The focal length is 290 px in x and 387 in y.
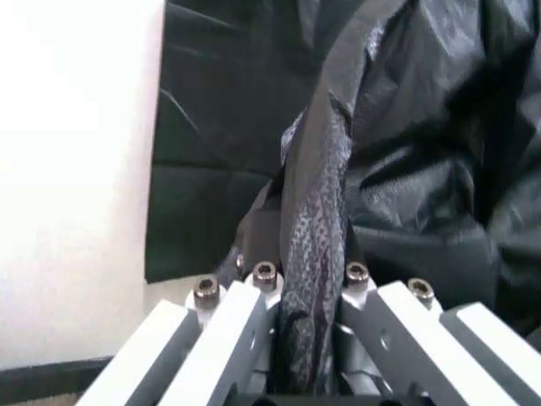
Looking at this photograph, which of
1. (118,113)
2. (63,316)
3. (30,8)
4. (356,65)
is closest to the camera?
(356,65)

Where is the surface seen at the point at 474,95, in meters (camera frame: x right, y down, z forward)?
(0.115, -0.046, 0.162)

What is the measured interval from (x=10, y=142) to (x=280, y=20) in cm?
27.4

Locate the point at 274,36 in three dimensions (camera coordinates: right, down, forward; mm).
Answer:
(4, -130, 300)

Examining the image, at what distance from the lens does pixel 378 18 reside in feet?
0.42

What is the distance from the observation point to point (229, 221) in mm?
363

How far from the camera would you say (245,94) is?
31.1cm

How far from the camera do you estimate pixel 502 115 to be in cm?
16.4

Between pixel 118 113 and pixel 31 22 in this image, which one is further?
pixel 118 113

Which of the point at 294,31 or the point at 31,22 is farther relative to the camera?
the point at 294,31

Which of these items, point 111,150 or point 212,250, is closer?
point 111,150

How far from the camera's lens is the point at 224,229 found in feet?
1.20

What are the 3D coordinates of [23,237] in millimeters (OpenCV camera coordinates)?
(-263, 28, 301)

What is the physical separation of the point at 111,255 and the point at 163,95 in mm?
168

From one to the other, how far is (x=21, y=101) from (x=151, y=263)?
17.1 cm

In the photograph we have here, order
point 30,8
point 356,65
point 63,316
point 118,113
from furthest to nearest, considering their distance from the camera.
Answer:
point 63,316 > point 118,113 > point 30,8 > point 356,65

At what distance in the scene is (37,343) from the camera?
357mm

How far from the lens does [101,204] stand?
319mm

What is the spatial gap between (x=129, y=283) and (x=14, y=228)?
0.13 m

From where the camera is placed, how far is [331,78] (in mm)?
118

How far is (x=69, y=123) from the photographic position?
276 mm

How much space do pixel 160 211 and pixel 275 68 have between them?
0.18 meters

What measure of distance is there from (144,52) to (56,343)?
30.3 cm
